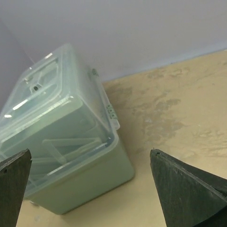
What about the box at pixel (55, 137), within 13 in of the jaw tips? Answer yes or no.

yes

